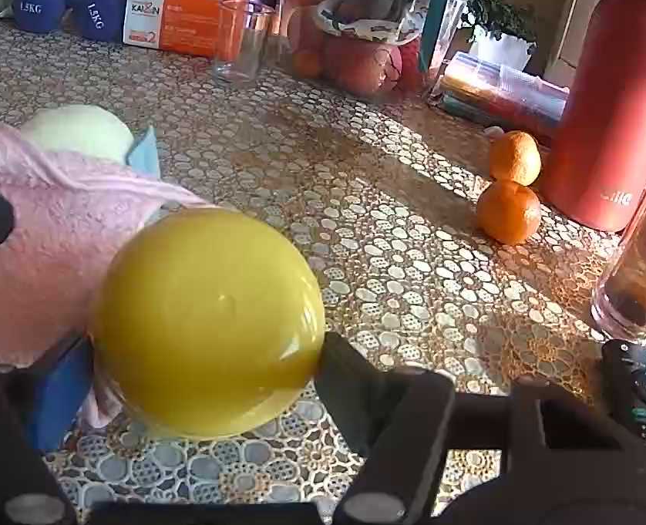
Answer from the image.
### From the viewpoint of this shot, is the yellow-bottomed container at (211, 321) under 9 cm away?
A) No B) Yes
A

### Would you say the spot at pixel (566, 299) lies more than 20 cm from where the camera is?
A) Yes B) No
A

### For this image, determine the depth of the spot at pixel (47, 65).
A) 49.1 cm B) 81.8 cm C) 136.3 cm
A

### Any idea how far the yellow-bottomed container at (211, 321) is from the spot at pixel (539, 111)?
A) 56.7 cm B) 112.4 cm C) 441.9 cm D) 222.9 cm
A

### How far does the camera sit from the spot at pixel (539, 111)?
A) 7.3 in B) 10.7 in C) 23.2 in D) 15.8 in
C

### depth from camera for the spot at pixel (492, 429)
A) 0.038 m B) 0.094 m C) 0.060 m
B

